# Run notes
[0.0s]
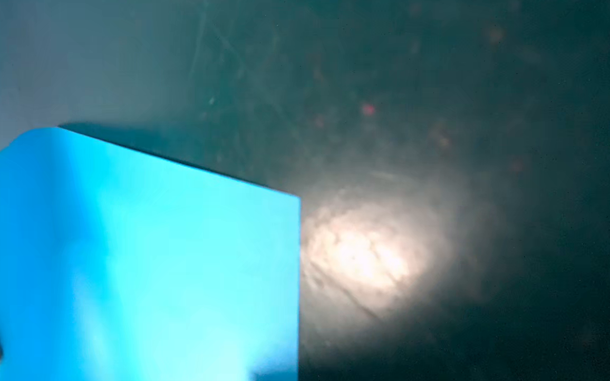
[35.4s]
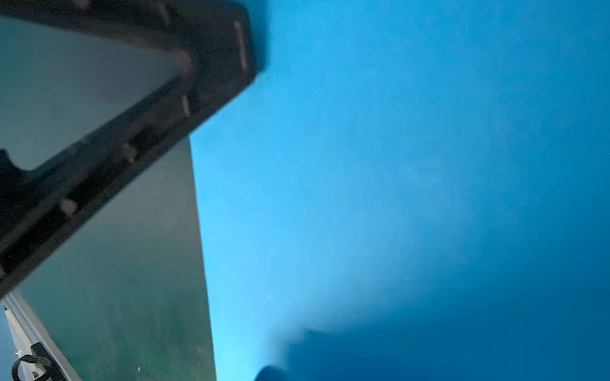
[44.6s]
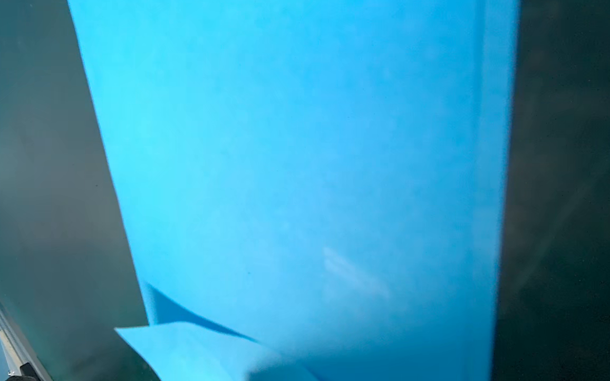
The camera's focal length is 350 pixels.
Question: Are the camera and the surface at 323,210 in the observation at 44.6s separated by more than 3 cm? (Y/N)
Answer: Y

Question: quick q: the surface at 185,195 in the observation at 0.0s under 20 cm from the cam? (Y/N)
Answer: Y

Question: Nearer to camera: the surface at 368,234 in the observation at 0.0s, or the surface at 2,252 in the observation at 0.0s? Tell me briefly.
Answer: The surface at 368,234 in the observation at 0.0s.

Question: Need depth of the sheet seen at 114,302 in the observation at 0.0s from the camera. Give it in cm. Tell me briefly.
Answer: About 11.9 cm.

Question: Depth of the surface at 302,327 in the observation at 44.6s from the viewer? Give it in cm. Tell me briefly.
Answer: Close to 7.5 cm.

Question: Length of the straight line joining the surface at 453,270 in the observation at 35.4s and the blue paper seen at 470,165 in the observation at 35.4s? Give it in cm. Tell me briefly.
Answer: Straight line: 1.7 cm.

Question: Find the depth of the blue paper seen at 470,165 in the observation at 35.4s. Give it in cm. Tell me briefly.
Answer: 6.0 cm from the camera.

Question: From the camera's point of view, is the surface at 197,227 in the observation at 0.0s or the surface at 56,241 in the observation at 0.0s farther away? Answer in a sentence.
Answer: The surface at 56,241 in the observation at 0.0s is farther.

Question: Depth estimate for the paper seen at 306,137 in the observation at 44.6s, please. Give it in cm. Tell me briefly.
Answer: Close to 6.2 cm.

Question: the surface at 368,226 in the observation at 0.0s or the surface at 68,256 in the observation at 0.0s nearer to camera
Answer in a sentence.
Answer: The surface at 368,226 in the observation at 0.0s is closer to the camera.

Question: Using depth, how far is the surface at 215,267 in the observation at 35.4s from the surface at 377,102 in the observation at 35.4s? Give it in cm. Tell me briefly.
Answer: Roughly 6.7 cm.

